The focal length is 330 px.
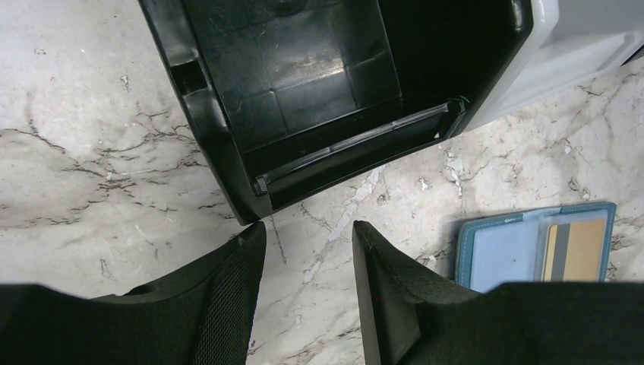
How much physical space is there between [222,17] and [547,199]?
0.25 metres

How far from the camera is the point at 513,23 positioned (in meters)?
0.12

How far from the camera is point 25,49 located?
0.433ft

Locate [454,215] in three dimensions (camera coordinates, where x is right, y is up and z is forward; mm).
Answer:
(85, -19, 216)

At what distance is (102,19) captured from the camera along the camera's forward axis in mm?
138

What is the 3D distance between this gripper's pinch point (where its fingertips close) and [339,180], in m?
0.03

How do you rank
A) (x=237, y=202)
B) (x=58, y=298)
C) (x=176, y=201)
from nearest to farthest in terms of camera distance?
(x=58, y=298), (x=237, y=202), (x=176, y=201)

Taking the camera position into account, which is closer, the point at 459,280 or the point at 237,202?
the point at 237,202

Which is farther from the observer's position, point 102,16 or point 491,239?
point 491,239

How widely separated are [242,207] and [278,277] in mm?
73

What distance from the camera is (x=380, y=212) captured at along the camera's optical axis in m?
0.20

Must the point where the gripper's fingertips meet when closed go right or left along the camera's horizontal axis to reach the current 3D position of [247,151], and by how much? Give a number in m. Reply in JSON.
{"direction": "left", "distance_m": 0.031}

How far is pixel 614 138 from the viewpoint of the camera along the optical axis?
10.05 inches

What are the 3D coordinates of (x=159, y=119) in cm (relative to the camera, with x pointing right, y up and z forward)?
(-7.7, 3.1, 15.1)

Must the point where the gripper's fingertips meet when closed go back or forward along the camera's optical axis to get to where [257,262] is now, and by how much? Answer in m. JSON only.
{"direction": "back", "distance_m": 0.024}

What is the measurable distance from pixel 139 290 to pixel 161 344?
2.4 cm

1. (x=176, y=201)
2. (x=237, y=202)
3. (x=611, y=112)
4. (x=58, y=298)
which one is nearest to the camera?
(x=58, y=298)

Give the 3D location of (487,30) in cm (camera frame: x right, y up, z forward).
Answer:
(6.4, 6.1, 12.7)

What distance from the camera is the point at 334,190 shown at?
186 millimetres

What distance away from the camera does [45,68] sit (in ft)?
0.44

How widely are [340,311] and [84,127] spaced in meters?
0.16

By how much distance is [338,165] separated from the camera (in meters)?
0.13

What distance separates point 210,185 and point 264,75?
0.06m

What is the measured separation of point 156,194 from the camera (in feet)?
0.51

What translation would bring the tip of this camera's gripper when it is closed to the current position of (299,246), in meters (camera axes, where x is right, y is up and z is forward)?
(-0.007, -0.015, 0.035)

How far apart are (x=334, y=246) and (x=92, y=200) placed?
0.402 feet

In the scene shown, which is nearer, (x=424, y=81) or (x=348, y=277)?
(x=424, y=81)
